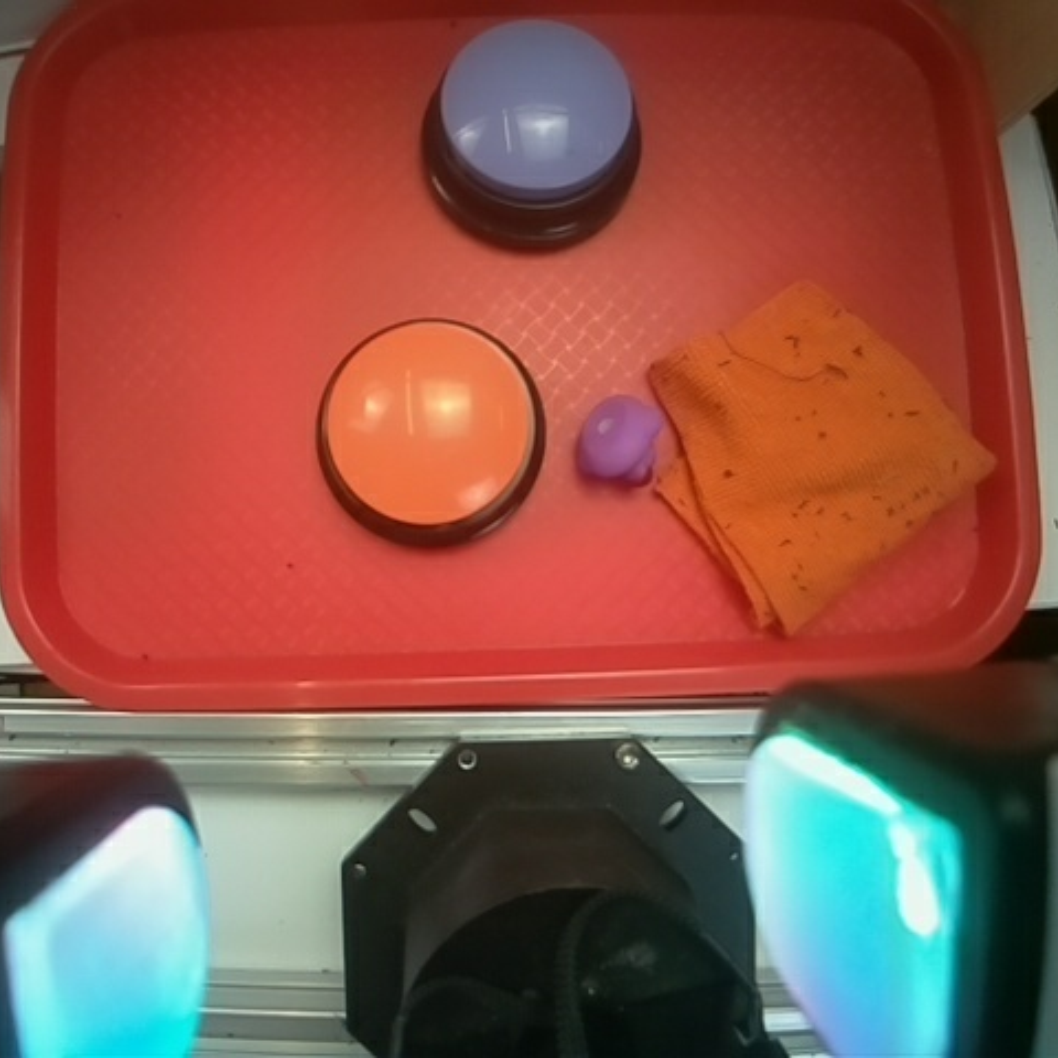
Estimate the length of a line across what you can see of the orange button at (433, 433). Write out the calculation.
Physical span: about 7.9 cm
Opposite edges: (318, 433), (543, 433)
Span in the image = 543 - 318 = 225 px
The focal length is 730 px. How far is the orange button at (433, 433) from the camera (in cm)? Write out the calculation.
Distance from the camera = focal length * physical span / span in the image = 730 * 7.9 / 225 = 25.6 cm
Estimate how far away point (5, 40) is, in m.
0.29
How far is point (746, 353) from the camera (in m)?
0.27
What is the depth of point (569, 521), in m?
0.29
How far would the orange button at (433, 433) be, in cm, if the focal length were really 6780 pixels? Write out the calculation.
Distance from the camera = focal length * physical span / span in the image = 6780 * 7.9 / 225 = 238.1 cm
